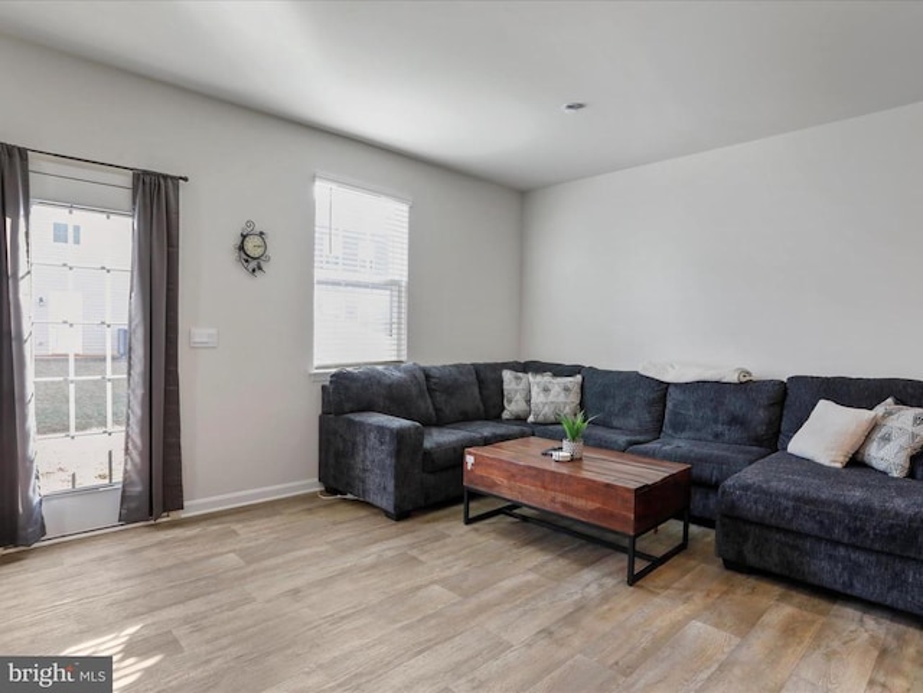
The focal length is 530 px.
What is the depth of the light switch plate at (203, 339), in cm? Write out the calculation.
Endpoints: (189, 337), (218, 337)
Real size ≈ 18.7 cm
Size in pixels = 218 - 189 = 29 px
Distance = focal length * real size / size in pixels = 530 * 18.7 / 29 = 341.8 cm
